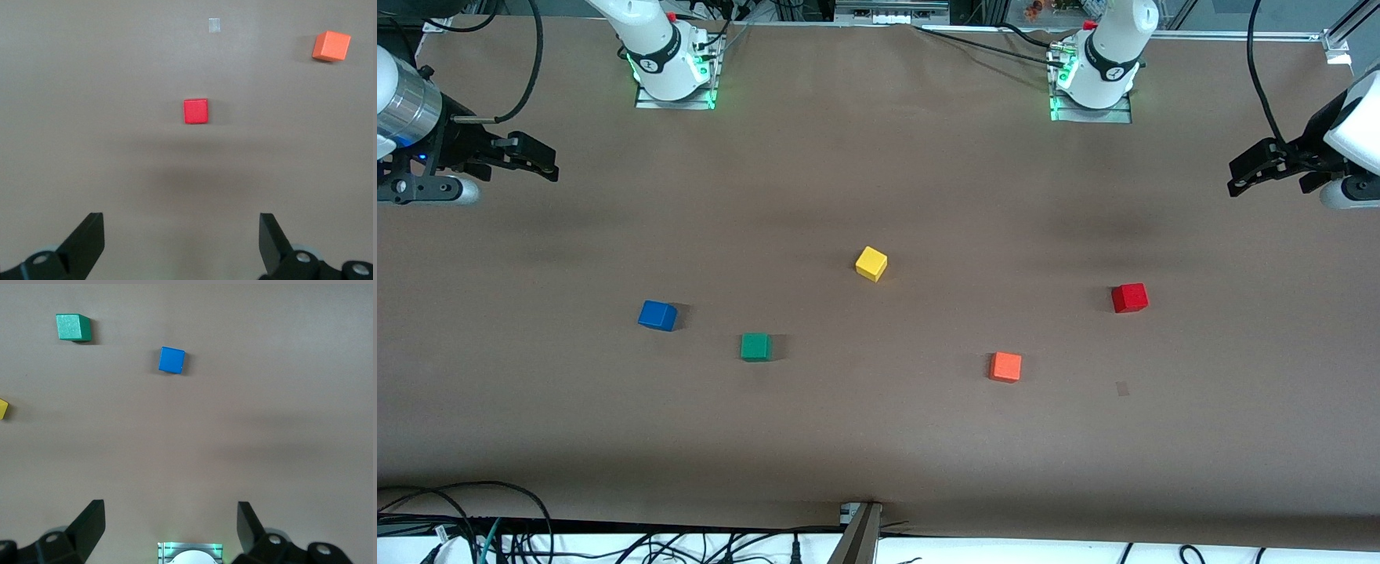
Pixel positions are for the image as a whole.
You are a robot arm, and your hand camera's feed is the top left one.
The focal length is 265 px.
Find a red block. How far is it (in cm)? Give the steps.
Position in the image: (195, 109)
Endpoints: (195, 99), (195, 123)
Span in the image = 123 - 99 = 24 px
Real span ≈ 5.1 cm
Distance from the camera = focal length × real span / span in the image = 265 × 5.1 / 24 = 56.3 cm
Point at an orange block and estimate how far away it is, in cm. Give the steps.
Position in the image: (332, 45)
Endpoints: (315, 43), (347, 50)
Span in the image = √((347 - 315)² + (50 - 43)²) = 33 px
Real span ≈ 6.3 cm
Distance from the camera = focal length × real span / span in the image = 265 × 6.3 / 33 = 50.6 cm
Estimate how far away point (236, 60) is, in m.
0.57
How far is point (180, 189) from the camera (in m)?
0.62
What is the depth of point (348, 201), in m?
0.61
